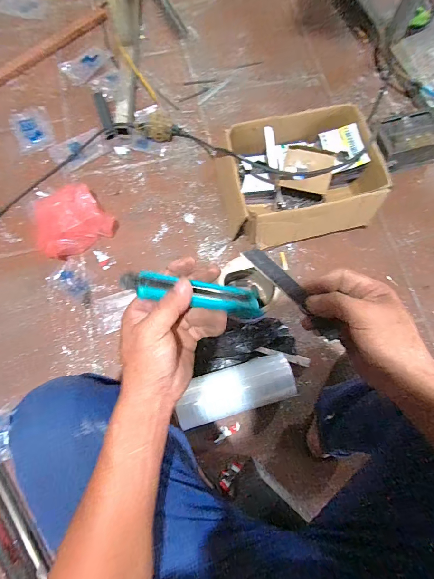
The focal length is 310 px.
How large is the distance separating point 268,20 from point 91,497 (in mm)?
1339

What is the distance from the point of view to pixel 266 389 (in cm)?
64.8

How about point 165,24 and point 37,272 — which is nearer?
point 37,272

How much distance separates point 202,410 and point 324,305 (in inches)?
16.75

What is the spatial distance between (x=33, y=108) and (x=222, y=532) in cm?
113.7

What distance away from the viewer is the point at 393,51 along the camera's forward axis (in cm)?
93.1

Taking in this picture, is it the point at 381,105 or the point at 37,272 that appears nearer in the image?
the point at 37,272

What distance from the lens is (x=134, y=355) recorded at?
28.0 cm

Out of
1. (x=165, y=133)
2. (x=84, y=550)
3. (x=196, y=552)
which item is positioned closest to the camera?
(x=84, y=550)

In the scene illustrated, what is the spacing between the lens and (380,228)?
0.832 metres

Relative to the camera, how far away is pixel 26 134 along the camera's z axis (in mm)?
904

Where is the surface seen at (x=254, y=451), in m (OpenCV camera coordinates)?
(0.084, 0.362, 0.697)

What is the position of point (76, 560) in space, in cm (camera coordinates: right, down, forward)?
(-11.7, 22.4, 25.9)

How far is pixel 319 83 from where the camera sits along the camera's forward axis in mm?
953

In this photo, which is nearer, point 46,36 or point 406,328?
point 406,328

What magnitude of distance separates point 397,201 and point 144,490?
88.7 centimetres

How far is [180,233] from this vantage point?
0.832m

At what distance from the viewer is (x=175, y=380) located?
0.307 meters

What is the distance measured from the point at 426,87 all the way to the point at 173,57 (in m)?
0.765

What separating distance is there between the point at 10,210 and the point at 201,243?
521 mm

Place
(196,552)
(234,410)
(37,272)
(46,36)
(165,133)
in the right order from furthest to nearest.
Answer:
(46,36) → (165,133) → (37,272) → (234,410) → (196,552)

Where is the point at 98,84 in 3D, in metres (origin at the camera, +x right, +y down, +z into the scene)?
(-0.358, -0.618, 0.944)

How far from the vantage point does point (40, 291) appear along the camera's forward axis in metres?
0.775
